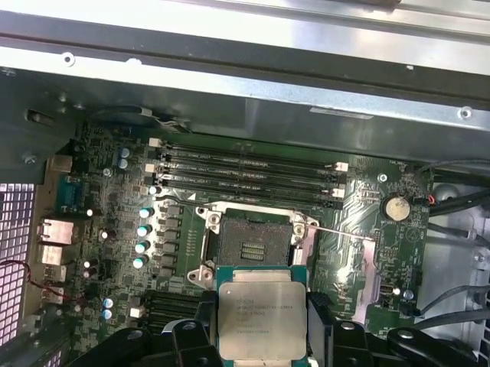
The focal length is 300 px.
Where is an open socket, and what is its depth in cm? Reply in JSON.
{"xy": [253, 245], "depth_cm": 25.2}
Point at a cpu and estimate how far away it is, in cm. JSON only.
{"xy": [260, 319], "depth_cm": 14.8}
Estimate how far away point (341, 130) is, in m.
0.183
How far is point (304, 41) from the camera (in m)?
0.278
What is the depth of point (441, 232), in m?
0.266
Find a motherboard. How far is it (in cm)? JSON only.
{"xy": [115, 230], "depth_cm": 25.5}
